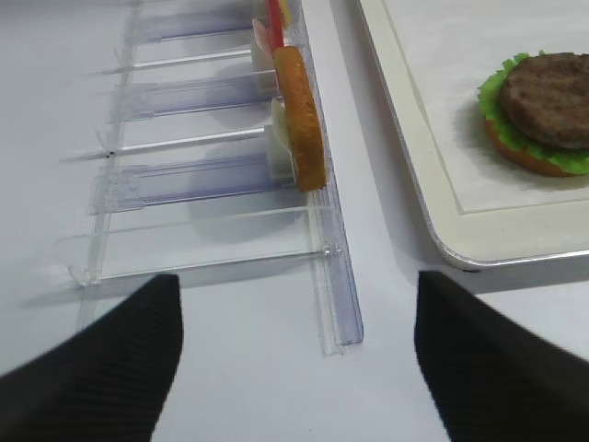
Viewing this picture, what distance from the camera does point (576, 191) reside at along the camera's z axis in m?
0.323

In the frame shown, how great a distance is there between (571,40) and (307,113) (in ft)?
0.981

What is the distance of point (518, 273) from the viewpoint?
0.966 ft

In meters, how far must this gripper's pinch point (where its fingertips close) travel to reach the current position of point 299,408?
0.164

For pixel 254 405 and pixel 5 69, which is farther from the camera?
pixel 5 69

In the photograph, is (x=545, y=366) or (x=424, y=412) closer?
(x=545, y=366)

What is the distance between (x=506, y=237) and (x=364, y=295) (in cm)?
10.5

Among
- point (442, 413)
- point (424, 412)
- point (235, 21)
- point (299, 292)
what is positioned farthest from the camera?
point (235, 21)

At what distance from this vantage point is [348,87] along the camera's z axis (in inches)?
15.97

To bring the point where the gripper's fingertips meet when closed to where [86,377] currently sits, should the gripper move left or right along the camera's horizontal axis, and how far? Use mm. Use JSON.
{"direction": "left", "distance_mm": 34}

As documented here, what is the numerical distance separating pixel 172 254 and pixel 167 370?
0.718 ft

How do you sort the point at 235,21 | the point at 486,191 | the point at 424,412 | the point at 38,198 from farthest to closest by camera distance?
the point at 235,21
the point at 38,198
the point at 486,191
the point at 424,412

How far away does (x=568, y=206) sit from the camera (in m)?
0.316

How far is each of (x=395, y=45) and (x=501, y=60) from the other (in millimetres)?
95

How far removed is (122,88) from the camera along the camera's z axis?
424 mm

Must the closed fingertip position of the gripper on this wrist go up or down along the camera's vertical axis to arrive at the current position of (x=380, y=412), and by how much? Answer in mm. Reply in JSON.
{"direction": "down", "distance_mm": 91}

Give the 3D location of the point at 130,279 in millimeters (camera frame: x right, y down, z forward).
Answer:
(-114, 55, 312)

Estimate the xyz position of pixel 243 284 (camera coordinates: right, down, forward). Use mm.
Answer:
(-35, 57, 304)

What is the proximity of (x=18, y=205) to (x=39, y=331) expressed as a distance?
112mm

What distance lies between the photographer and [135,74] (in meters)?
0.435

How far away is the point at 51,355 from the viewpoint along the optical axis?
0.079m

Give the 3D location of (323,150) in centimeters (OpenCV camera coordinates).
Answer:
(1.7, -3.1, 28.0)

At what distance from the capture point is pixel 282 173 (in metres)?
0.342

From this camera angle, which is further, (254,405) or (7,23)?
(7,23)

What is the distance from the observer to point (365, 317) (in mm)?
286

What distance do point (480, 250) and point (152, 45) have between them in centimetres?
36.3

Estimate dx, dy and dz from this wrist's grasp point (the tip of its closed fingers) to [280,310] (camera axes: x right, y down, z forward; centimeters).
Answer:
(-1.1, 4.4, 17.1)
